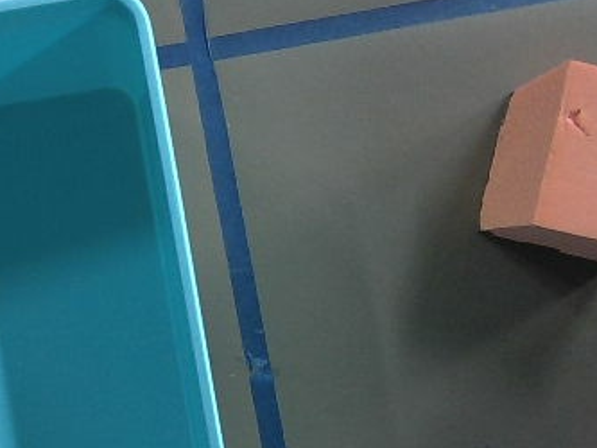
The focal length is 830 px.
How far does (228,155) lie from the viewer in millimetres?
354

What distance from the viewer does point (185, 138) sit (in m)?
0.351

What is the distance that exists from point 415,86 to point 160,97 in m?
0.149

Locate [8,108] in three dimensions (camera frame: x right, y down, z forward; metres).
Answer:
(-0.121, -0.048, 0.340)

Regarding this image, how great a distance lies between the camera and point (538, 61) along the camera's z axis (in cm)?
37.3

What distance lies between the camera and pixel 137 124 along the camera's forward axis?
0.346m

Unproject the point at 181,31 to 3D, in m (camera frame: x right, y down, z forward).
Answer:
(-0.049, -0.082, 0.353)

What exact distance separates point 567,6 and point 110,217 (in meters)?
0.216

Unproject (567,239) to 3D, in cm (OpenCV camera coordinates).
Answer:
(10.2, 0.6, 33.0)

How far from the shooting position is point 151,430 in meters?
0.344

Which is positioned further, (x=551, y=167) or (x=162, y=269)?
(x=162, y=269)

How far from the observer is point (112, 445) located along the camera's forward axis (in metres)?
0.342

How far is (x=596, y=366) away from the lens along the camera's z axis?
37.3cm

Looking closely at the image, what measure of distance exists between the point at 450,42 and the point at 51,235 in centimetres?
18.9

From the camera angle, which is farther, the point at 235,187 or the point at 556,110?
the point at 235,187

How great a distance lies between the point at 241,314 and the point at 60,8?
0.155 meters

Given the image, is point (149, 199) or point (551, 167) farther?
point (149, 199)

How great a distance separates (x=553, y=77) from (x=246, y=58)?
122mm

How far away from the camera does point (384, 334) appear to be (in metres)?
0.361

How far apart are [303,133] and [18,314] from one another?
14.2 centimetres

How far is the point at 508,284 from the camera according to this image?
0.369 metres
